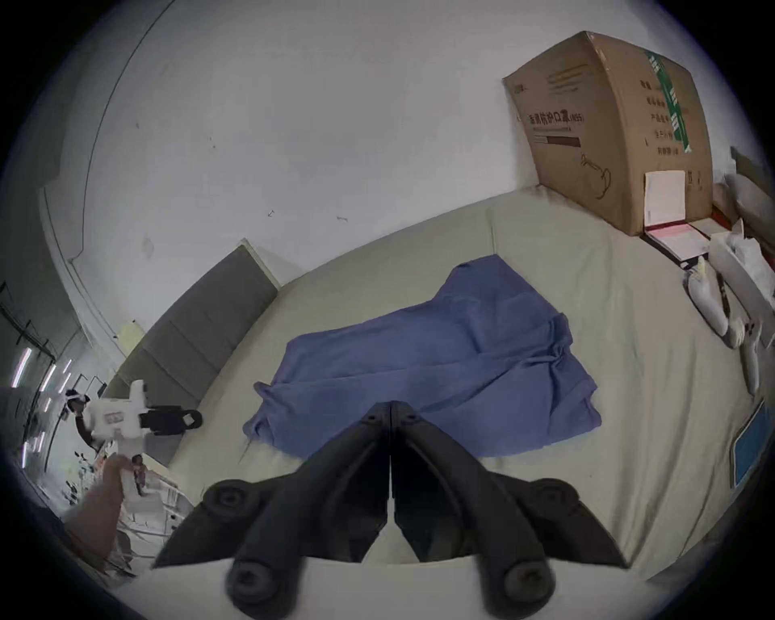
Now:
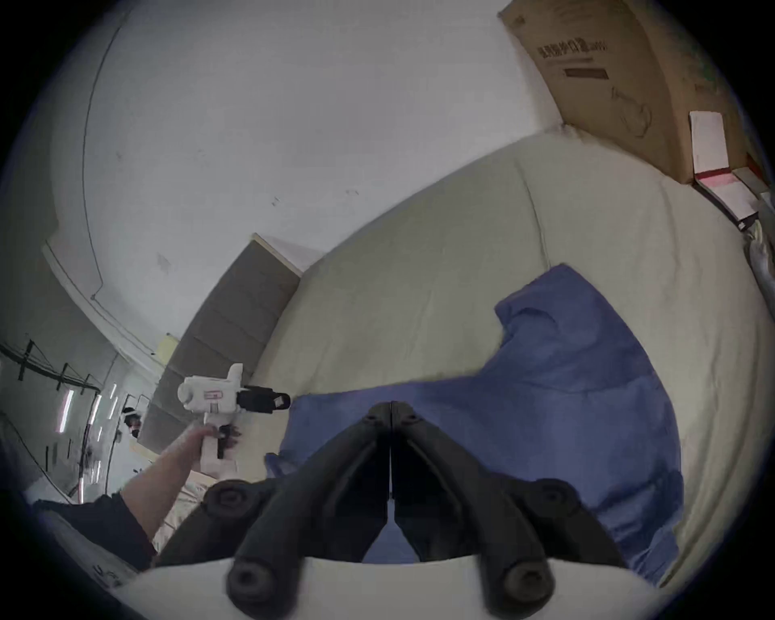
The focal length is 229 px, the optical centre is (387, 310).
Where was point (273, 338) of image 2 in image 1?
[245, 342]
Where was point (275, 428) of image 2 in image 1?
[240, 419]
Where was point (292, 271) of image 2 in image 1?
[271, 282]
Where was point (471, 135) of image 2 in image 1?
[454, 185]
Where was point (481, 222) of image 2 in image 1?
[449, 259]
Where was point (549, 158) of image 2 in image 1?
[516, 212]
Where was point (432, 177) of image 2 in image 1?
[415, 218]
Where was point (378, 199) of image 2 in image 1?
[364, 230]
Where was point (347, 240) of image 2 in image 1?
[329, 262]
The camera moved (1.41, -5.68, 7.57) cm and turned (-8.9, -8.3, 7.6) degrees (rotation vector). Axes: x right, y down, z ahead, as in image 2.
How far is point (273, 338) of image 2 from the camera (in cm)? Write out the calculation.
Same point in image 1: (245, 342)
Lens distortion: too large to triangulate
Depth ≈ 93.1 cm
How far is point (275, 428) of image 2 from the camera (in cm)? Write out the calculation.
Same point in image 1: (240, 419)
Lens distortion: too large to triangulate
Depth ≈ 50.1 cm
